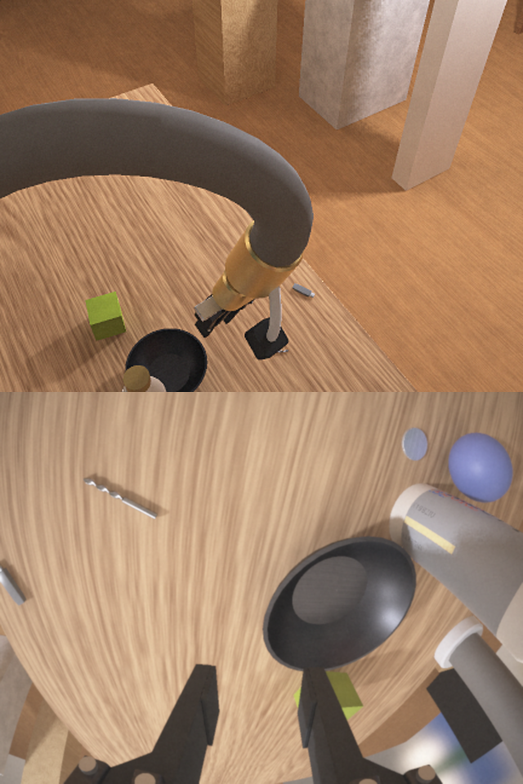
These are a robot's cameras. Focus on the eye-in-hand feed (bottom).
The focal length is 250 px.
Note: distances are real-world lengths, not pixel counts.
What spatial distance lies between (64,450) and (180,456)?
0.070m

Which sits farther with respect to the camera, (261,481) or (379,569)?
(379,569)

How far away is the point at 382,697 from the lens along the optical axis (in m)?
0.340

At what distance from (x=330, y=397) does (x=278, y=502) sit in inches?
2.81

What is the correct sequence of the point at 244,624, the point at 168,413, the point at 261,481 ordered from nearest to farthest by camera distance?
the point at 168,413, the point at 261,481, the point at 244,624

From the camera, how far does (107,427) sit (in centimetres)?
9.8

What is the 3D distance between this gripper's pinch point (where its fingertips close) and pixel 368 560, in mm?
125

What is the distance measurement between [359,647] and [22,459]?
0.923ft

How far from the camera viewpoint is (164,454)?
115 millimetres

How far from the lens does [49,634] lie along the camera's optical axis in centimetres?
16.1

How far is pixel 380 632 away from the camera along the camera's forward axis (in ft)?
0.632

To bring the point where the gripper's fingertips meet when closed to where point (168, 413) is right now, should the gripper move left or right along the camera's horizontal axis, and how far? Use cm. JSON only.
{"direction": "left", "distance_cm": 4.7}

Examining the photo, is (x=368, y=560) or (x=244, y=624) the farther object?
(x=244, y=624)

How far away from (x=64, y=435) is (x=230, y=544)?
0.123 meters

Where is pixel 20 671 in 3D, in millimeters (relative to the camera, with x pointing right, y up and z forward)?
(-1452, -505, 977)

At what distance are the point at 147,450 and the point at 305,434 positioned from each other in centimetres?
8.6

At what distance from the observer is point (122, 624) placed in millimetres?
170

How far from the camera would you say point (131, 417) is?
0.323 ft

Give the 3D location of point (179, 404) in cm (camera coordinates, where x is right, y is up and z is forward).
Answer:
(-4.2, 9.3, 10.1)

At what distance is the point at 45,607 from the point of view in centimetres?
14.7

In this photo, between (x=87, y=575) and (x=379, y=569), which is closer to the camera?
(x=87, y=575)

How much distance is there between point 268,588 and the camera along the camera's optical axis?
6.98 inches

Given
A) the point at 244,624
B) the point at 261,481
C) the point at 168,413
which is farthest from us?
the point at 244,624

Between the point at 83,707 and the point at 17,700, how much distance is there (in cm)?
148.7

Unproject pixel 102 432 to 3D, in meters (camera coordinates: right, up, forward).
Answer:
(-0.085, 0.083, 0.098)

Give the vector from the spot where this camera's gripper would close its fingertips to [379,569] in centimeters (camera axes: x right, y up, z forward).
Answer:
(8.8, 5.4, 8.1)
